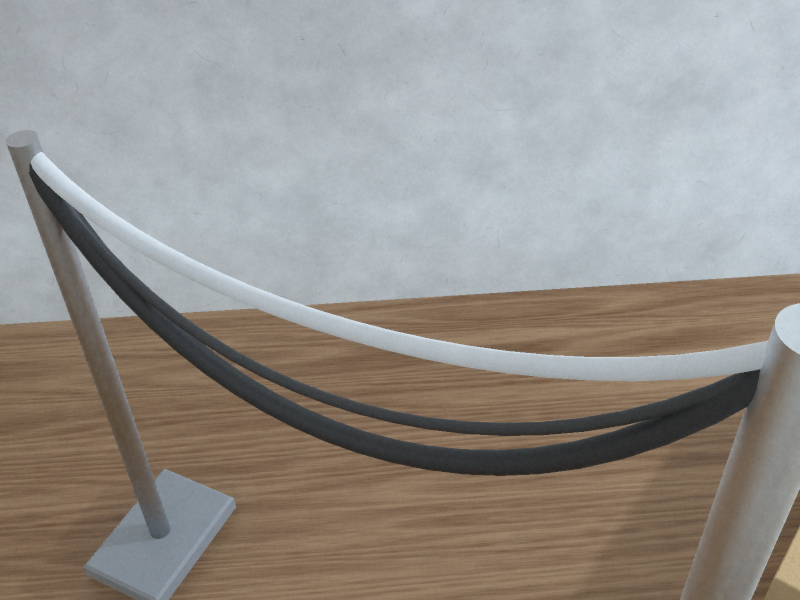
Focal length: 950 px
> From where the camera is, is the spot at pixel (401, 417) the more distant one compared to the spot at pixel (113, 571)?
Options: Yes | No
No
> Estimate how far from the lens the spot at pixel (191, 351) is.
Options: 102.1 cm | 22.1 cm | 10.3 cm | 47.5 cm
47.5 cm
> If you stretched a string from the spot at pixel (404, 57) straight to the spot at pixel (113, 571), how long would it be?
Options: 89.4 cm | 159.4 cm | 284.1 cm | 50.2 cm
50.2 cm
